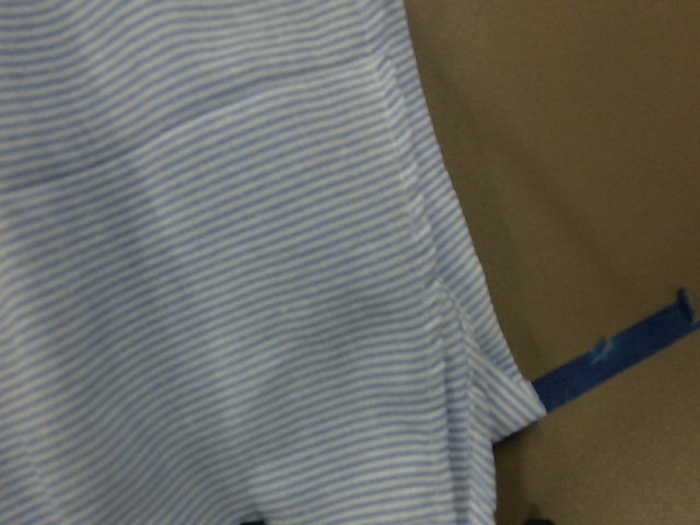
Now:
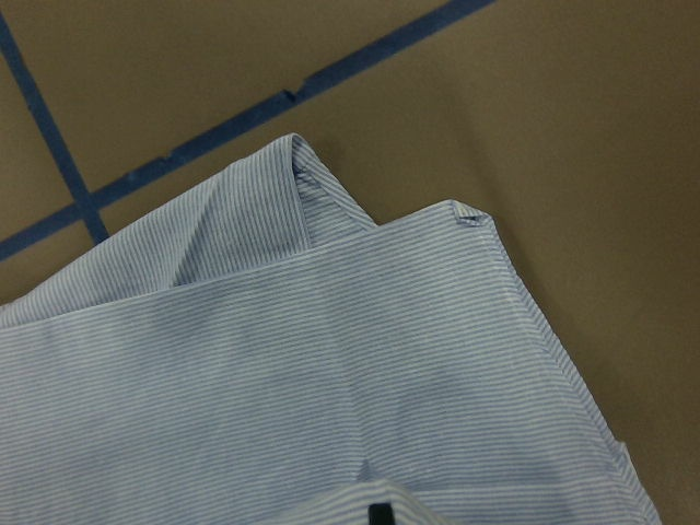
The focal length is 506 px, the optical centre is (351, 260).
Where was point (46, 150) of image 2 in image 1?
out of view
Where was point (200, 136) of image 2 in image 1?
out of view
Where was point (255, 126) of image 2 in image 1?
out of view
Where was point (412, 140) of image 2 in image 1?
out of view
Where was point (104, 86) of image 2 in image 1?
out of view
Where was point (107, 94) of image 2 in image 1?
out of view
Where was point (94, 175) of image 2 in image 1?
out of view
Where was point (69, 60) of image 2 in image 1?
out of view
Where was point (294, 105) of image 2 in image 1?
out of view
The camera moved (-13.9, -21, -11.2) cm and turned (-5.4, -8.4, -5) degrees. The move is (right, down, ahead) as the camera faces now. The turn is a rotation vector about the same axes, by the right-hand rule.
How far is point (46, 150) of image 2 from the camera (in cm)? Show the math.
In image 1: out of view, so can't triangulate
Estimated depth ≈ 27.1 cm
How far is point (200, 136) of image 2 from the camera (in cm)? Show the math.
In image 1: out of view, so can't triangulate
Estimated depth ≈ 25.9 cm
